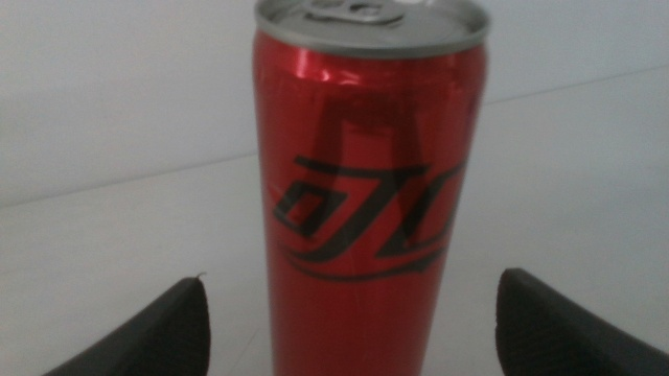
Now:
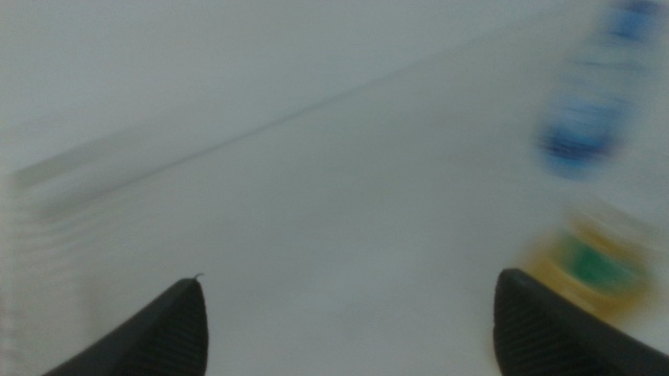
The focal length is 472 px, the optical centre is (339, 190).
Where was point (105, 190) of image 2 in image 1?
out of view
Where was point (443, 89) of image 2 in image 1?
[546, 144]
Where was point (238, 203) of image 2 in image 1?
[212, 261]
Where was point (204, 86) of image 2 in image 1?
[191, 56]
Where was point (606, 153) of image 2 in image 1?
out of view
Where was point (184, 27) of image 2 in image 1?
out of view
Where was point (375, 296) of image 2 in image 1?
out of view
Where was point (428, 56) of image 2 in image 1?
[509, 107]
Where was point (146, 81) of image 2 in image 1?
[92, 16]
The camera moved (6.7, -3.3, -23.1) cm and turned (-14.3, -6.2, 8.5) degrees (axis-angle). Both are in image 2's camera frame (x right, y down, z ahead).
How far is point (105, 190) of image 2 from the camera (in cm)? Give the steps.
In image 1: out of view, so can't triangulate
Estimated depth ≈ 54.5 cm
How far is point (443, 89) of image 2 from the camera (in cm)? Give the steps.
In image 1: (546, 144)
Lens distortion: small
Without the rotation = (546, 144) rotated by (14.3, 6.2, -8.5) degrees = (608, -26)
Parallax in x = 608 - 443 = 165 px
Pixels from centre = 608 - 339 = 269 px
Depth = (focal length * move right - pixels from centre * move ahead) / parallax = (472 * 6.7 - 269 * (-23.1)) / 165 = (3162.4 - (-6213.9)) / 165 = 9376.3 / 165 = 56.8 cm
